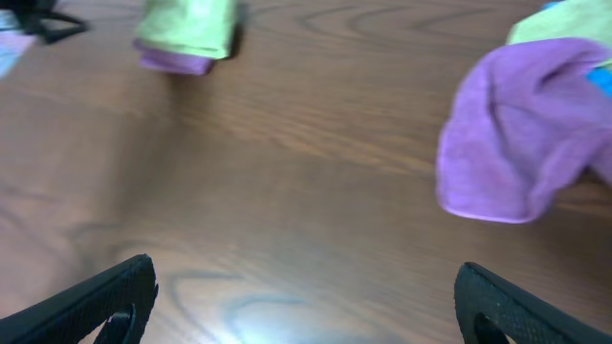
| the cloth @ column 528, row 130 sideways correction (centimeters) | 25.9 right |
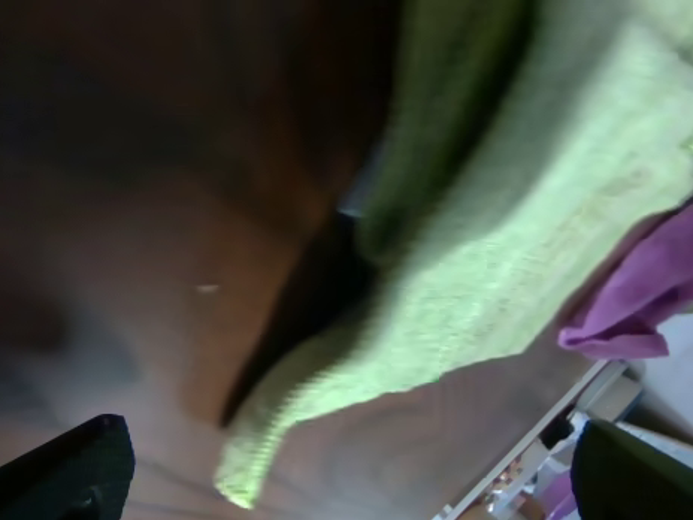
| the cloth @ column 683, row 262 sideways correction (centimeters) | 29.3 right |
